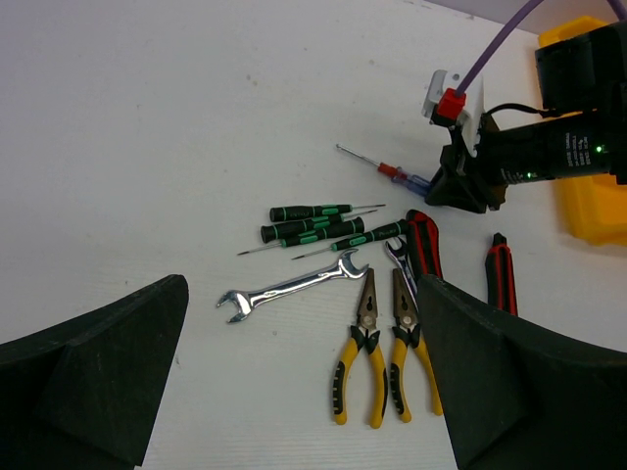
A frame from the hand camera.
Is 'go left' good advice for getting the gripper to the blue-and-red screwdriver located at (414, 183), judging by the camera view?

No

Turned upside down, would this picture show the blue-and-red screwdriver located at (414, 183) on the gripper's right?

No

